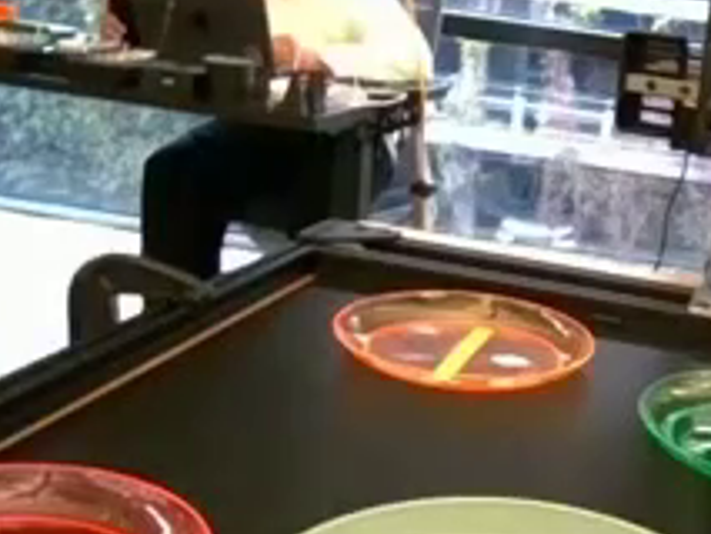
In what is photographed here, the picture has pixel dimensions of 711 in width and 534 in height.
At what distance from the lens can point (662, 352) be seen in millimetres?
714

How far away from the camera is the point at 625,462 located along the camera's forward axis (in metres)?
0.548

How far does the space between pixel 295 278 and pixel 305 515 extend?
35.3cm

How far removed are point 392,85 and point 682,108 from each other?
2062 millimetres

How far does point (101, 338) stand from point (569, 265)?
14.20 inches

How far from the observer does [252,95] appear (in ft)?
7.448

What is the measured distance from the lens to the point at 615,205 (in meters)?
3.059

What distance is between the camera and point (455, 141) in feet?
10.565

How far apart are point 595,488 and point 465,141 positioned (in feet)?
8.988

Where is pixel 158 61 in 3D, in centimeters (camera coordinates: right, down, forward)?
(-37.3, -40.6, 242.2)

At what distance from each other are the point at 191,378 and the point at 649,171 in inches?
101.17

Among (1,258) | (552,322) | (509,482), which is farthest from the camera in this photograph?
(1,258)

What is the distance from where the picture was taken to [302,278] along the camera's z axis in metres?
0.832

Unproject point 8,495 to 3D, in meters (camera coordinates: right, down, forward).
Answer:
(-0.135, 0.093, 0.470)

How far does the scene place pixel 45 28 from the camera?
2709mm

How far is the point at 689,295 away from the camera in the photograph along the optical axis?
78.8 centimetres

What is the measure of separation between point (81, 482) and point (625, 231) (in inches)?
108.00

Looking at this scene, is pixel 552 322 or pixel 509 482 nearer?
pixel 509 482

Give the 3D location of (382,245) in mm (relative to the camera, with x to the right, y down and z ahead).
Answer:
(25, -16, 883)

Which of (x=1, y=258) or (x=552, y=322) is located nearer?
(x=552, y=322)

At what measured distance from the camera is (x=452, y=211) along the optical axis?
3261 millimetres

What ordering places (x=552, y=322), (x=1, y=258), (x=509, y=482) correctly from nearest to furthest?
(x=509, y=482) → (x=552, y=322) → (x=1, y=258)
